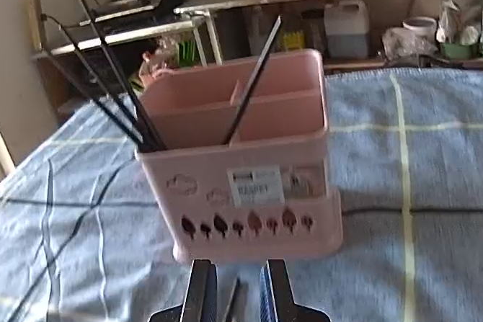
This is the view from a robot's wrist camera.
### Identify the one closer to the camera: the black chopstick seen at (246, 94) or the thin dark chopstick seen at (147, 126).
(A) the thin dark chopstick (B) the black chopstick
(B)

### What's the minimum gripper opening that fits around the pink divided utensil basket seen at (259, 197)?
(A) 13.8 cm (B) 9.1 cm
(A)

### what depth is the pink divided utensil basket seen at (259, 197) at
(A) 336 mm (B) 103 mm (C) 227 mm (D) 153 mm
(A)

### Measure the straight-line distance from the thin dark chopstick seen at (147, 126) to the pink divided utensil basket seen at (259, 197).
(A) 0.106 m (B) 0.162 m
(A)

